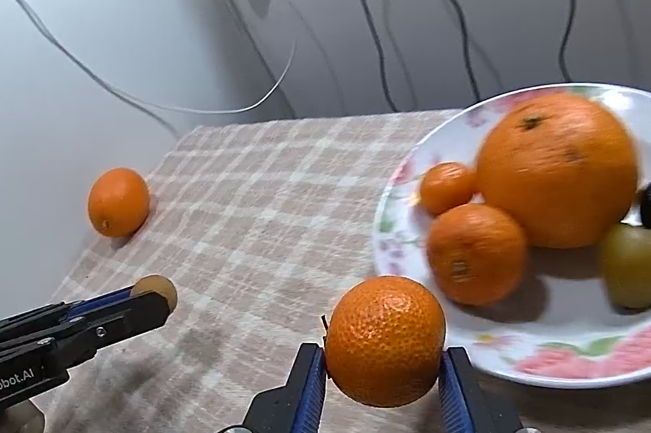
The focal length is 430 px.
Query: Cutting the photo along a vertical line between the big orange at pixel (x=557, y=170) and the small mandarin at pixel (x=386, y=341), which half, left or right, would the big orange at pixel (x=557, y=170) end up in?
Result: Right
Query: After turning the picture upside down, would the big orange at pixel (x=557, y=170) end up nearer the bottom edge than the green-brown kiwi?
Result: Yes
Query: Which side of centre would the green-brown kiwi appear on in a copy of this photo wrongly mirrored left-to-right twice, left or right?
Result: Right
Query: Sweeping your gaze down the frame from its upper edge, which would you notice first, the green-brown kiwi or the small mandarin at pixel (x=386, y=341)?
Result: The green-brown kiwi
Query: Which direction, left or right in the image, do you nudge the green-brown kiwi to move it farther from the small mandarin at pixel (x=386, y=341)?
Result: Right
